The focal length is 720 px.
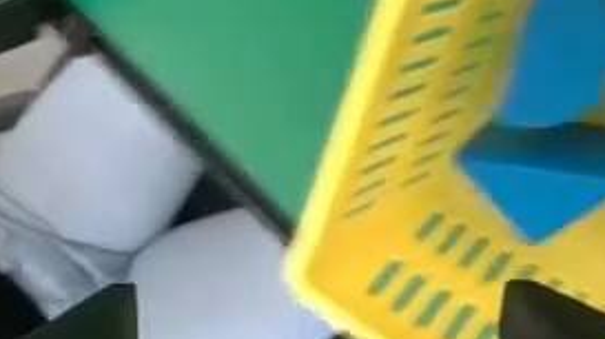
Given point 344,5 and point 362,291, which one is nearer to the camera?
point 362,291

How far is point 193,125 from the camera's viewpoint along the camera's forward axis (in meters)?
0.27

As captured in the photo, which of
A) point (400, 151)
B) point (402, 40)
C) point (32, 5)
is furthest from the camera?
point (32, 5)

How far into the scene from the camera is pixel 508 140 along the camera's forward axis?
0.18 meters

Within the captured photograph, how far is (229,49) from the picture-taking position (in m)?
0.25

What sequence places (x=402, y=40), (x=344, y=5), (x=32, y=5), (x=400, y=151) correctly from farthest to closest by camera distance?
(x=32, y=5) → (x=344, y=5) → (x=400, y=151) → (x=402, y=40)

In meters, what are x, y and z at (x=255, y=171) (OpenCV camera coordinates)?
(-0.018, 0.001, 0.266)

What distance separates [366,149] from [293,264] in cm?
3.7

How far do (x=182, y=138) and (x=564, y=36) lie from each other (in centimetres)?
16.2

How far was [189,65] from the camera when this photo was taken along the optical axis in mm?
262

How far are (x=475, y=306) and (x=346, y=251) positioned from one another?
0.122ft

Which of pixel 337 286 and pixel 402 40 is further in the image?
pixel 337 286

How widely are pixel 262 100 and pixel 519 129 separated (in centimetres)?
9.7

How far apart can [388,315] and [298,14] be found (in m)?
0.10

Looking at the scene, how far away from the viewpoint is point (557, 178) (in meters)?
0.17

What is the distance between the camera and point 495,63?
0.19 meters

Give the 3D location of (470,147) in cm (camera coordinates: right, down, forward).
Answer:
(4.0, -0.5, 17.9)

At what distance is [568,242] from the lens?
0.20 m

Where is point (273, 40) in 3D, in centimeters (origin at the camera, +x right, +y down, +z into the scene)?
(-1.0, -4.2, 23.7)

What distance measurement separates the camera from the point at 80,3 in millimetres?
282

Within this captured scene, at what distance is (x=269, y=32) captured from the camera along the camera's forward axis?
0.24 m

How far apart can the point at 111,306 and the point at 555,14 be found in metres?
0.11

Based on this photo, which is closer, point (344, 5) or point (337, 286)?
point (337, 286)
